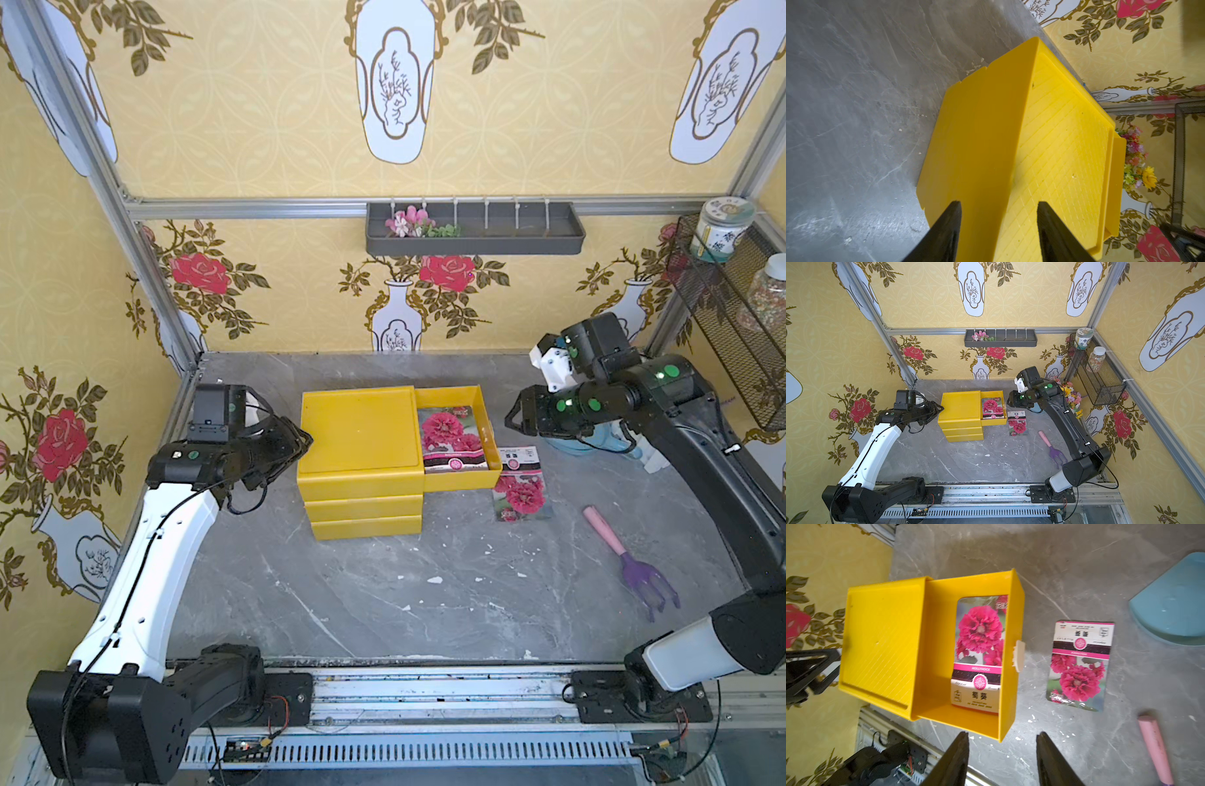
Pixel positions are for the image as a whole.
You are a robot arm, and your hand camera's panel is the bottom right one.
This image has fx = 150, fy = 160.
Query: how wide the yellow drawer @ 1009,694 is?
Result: Around 0.19 m, I'd say.
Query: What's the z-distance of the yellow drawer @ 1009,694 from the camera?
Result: I'd estimate 0.19 m.
